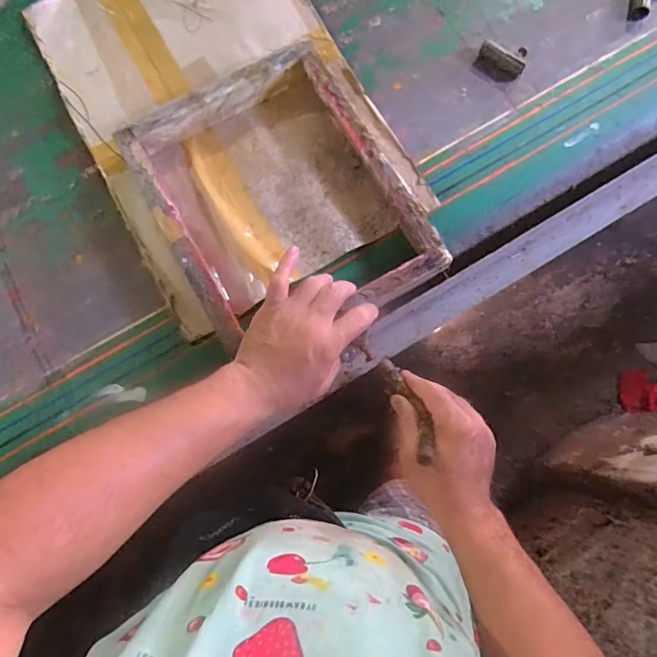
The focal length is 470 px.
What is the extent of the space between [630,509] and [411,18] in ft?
3.049

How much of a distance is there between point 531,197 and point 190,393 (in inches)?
18.51

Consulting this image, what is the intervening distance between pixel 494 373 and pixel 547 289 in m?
0.330

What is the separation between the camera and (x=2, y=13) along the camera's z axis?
67.2cm

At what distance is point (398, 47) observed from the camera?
635 mm

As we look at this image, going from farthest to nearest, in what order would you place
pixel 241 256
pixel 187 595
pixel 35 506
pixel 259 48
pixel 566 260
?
pixel 566 260 > pixel 259 48 > pixel 241 256 > pixel 187 595 > pixel 35 506

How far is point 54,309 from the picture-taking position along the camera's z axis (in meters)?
0.563

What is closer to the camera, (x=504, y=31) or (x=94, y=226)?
(x=94, y=226)

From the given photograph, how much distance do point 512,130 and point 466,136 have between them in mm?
60

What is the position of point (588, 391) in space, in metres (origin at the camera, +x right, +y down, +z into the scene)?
(0.783, 0.188, 1.407)

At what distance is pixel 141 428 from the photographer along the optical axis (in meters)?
0.367

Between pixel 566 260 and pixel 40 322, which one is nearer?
pixel 40 322

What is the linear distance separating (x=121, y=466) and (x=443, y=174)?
0.482 metres

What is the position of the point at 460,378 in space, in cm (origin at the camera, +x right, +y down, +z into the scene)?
(41.2, 15.7, 145.8)

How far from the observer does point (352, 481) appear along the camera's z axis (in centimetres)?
145.1

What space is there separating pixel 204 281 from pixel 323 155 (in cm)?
22.3

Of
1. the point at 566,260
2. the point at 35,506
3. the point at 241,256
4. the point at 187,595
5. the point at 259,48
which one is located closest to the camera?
the point at 35,506

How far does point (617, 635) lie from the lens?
0.630m

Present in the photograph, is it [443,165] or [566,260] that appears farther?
[566,260]

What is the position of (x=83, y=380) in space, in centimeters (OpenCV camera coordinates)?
(-28.4, 6.0, 54.3)

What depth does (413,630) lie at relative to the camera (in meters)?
0.327

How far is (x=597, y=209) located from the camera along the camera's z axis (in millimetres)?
583

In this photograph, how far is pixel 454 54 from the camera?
633mm
